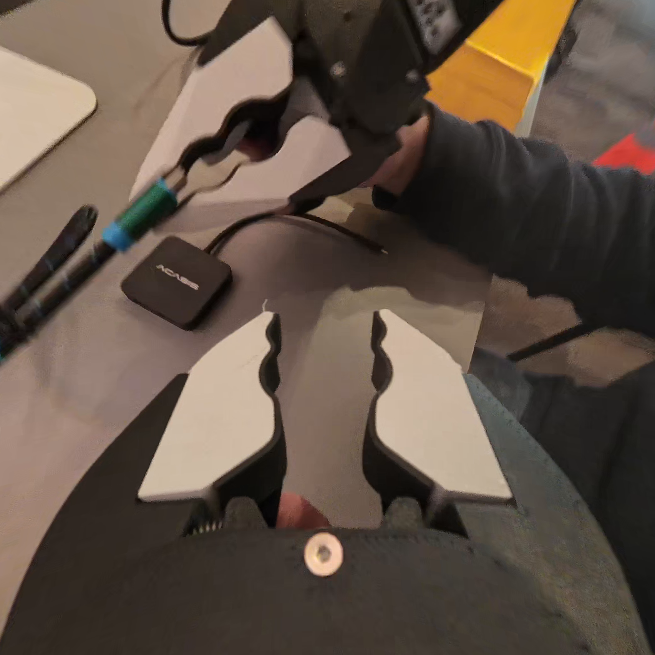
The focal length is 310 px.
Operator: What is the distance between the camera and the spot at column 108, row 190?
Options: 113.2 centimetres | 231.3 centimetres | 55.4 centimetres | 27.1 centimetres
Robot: 27.1 centimetres
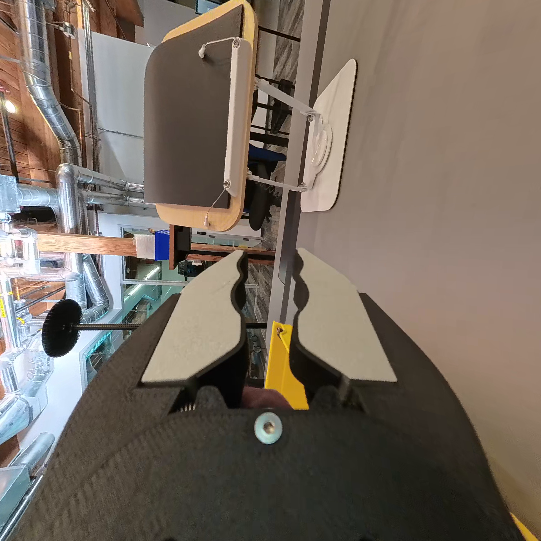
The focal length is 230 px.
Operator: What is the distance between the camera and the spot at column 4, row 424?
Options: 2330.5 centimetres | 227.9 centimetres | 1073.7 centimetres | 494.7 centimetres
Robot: 227.9 centimetres
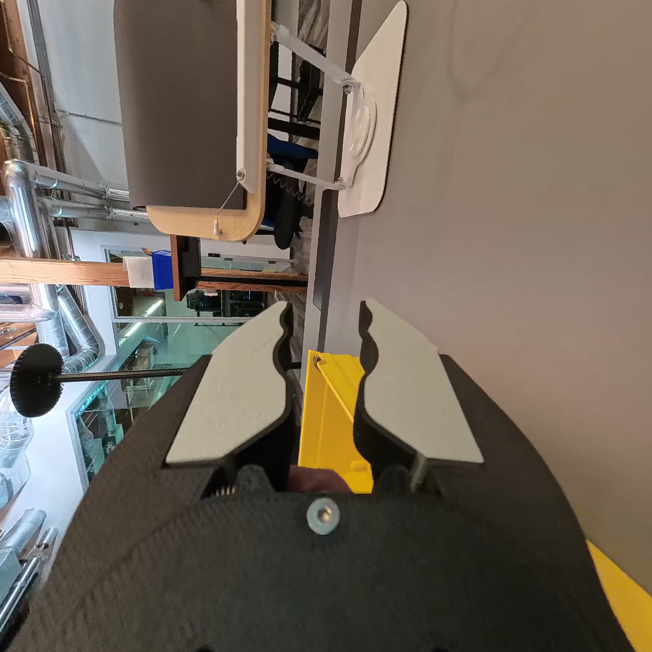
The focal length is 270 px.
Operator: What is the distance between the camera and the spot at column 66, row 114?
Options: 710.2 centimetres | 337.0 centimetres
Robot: 337.0 centimetres
